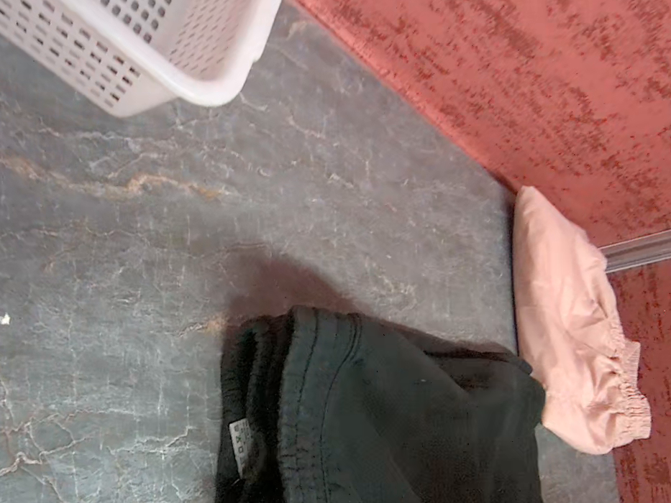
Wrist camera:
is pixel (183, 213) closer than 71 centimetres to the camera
yes
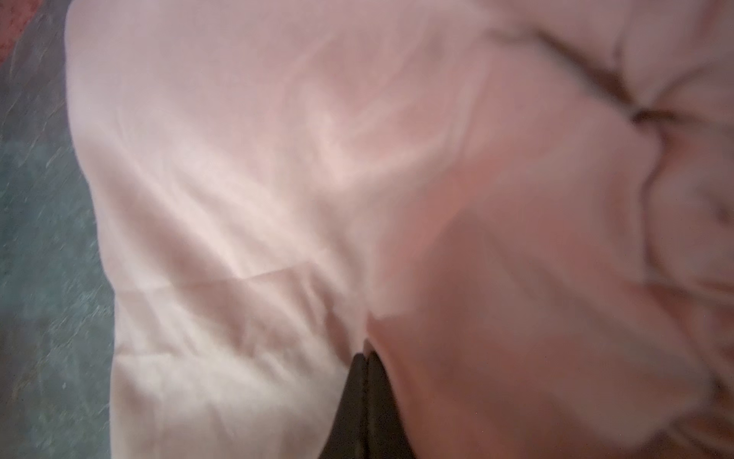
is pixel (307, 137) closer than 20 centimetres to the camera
yes
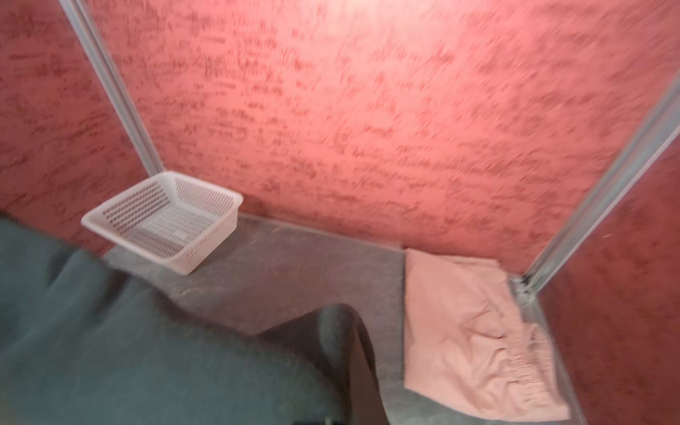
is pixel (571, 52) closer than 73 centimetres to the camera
yes
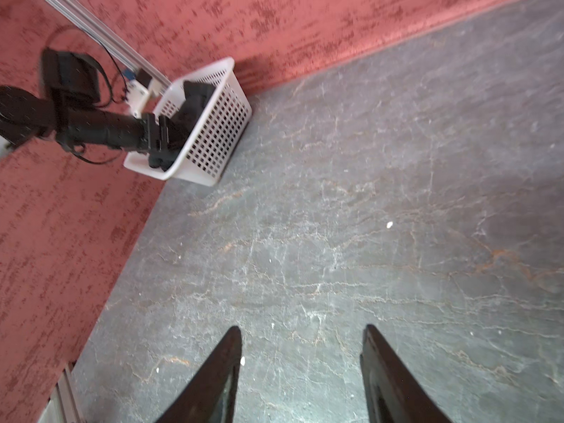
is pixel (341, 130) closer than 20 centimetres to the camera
no
